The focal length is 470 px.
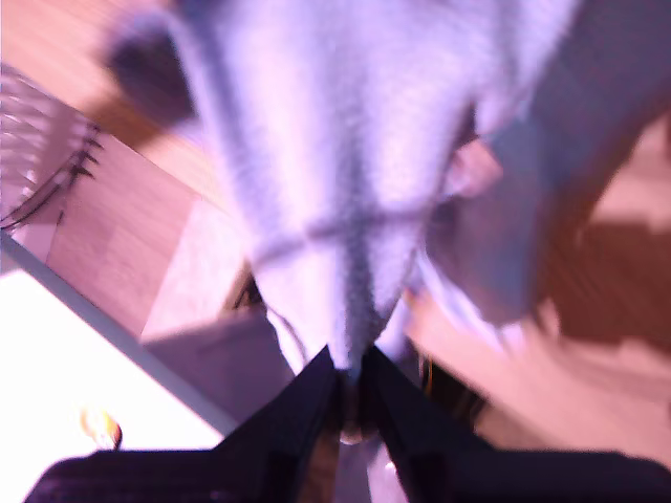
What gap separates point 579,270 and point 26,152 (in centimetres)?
124.1

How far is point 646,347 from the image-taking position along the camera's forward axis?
0.783ft

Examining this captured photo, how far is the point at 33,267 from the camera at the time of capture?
0.412 m

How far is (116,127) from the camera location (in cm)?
34.2

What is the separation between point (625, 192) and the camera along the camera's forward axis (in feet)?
0.762

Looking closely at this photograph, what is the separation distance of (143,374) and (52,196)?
3.739 feet

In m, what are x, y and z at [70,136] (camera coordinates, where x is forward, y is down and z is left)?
(1.165, -0.287, 0.664)

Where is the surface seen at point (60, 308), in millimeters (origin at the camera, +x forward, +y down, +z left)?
(396, 45, 234)

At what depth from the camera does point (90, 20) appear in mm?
338

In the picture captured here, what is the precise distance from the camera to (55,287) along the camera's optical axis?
1.329 ft

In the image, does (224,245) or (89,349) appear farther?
(224,245)

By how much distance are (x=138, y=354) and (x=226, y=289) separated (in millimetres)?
824

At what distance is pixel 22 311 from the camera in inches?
16.06

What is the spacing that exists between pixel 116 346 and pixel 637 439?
0.362 metres

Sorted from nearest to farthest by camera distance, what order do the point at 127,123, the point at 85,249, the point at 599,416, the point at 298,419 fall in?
1. the point at 298,419
2. the point at 599,416
3. the point at 127,123
4. the point at 85,249

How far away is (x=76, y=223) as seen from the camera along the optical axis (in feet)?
4.481

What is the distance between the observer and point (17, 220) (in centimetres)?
127.8

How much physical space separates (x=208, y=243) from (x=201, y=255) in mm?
38

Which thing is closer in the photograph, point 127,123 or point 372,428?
point 372,428

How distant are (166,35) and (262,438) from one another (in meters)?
0.305

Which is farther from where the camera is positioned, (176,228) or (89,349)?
(176,228)

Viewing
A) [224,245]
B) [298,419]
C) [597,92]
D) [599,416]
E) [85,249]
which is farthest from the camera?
[85,249]

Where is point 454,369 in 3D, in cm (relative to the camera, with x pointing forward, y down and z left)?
(27.6, 6.7, -6.5)
